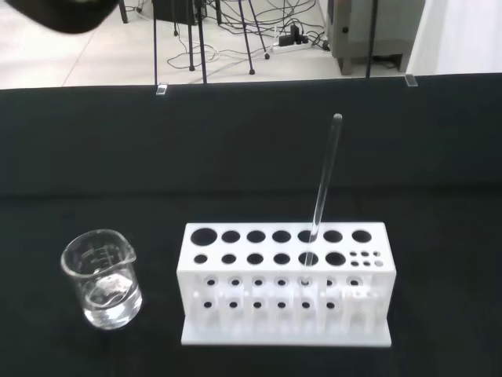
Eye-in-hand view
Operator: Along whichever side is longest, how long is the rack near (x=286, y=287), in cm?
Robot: 23 cm
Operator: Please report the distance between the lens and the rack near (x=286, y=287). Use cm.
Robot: 51 cm
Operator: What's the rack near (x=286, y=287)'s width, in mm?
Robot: 134 mm
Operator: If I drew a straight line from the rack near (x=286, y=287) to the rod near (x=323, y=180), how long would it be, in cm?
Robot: 13 cm
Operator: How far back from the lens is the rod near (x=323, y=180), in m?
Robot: 0.47 m
